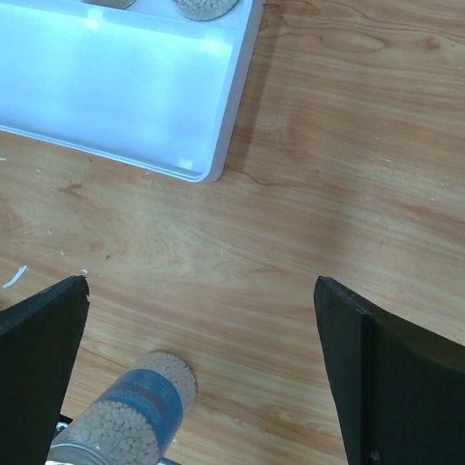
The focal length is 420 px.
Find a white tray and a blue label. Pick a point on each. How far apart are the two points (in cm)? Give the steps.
White tray: at (107, 81), depth ≈ 33.6 cm
Blue label: at (141, 389), depth ≈ 28.0 cm
Gap in the image plane ≈ 23.1 cm
Depth gap = 33.6 - 28.0 = 5.6 cm
Distance = √(gap in the image plane² + depth gap²) = √(23.1² + 5.6²) = 23.8 cm
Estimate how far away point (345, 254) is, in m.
0.308
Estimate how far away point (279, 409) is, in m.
0.330
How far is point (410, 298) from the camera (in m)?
0.300
